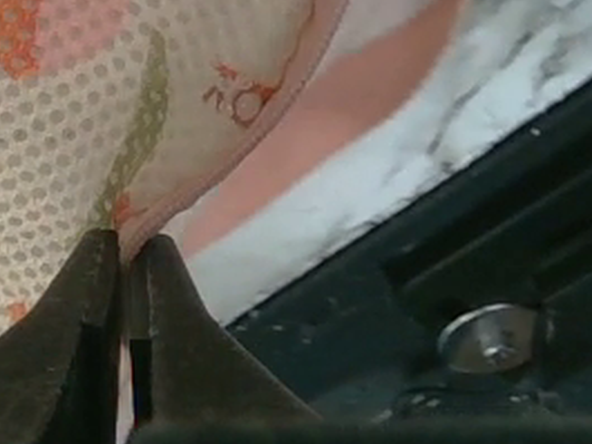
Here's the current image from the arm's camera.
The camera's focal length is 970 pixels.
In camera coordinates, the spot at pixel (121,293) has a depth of 120 millimetres.
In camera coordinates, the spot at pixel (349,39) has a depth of 195 millimetres.
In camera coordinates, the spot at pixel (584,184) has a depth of 236 millimetres.
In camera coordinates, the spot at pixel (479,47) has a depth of 203 millimetres.
